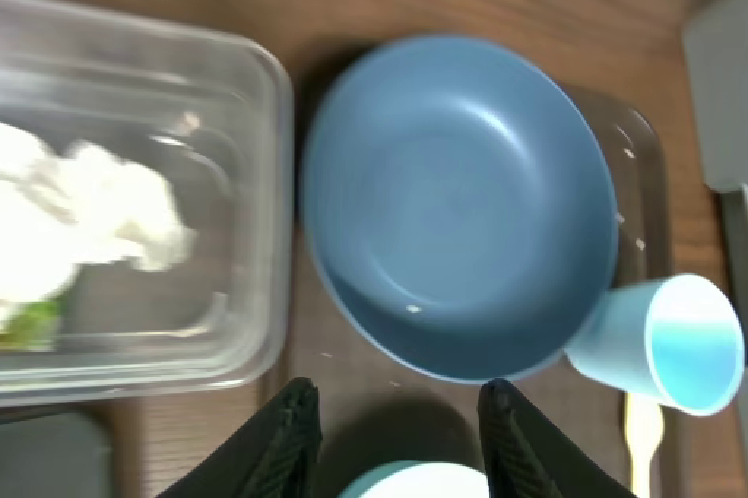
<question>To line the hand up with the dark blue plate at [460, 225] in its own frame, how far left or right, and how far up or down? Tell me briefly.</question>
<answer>Go 4.2cm right and 6.1cm down.</answer>
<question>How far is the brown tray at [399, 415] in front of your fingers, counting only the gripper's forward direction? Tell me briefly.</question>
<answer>13.8cm from the fingertips.</answer>
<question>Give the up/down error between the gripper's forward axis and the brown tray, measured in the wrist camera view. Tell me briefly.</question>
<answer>Should be 15.1cm down.</answer>
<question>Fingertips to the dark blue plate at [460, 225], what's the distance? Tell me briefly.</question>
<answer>Close to 23.0cm.</answer>
